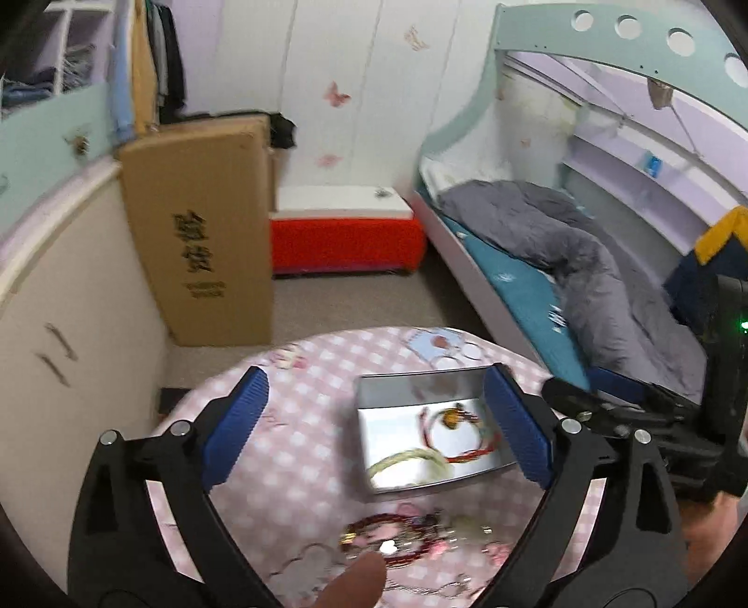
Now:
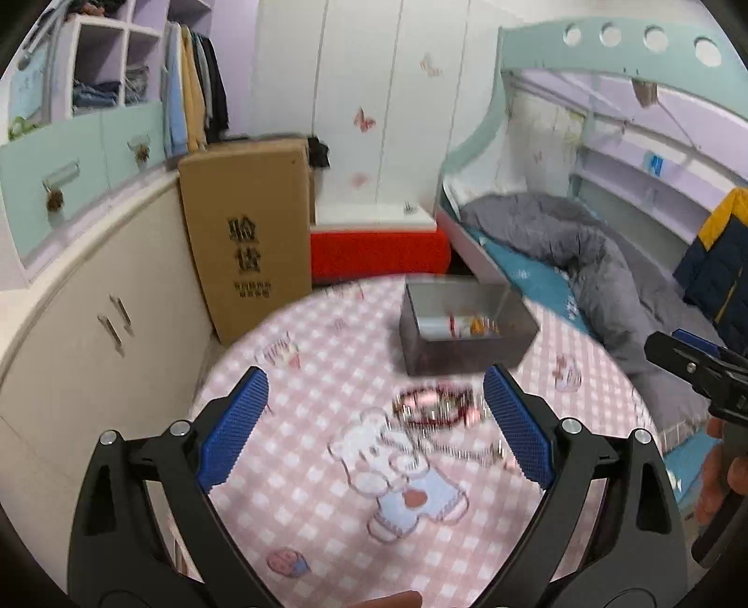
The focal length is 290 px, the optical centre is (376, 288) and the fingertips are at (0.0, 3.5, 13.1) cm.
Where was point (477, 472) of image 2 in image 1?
[437, 604]
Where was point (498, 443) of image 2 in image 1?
[465, 576]
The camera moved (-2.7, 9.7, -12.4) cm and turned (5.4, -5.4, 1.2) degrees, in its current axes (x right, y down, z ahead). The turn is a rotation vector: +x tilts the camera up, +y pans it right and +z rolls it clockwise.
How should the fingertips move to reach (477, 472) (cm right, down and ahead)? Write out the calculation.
Same point in image 1: (437, 604)
Lens distortion: too large to triangulate
Estimated depth ≈ 21.1 cm
Right of the camera ≈ 9.2 cm
Down from the camera ≈ 16.5 cm
From the fingertips = (right, down, depth) - fingertips = (9.2, 16.5, 21.1) - (0.0, 3.5, 13.1) = (9.2, 13.0, 8.0) cm
Is that point where the fingertips would close? no
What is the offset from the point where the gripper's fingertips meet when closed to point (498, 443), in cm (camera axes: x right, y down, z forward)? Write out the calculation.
Same point in image 1: (465, 576)
Lens distortion: too large to triangulate
Estimated depth ≈ 23.5 cm
Right of the camera ≈ 11.9 cm
Down from the camera ≈ 15.2 cm
From the fingertips = (right, down, depth) - fingertips = (11.9, 15.2, 23.5) - (0.0, 3.5, 13.1) = (11.9, 11.7, 10.4) cm
Is that point where the fingertips would close? no
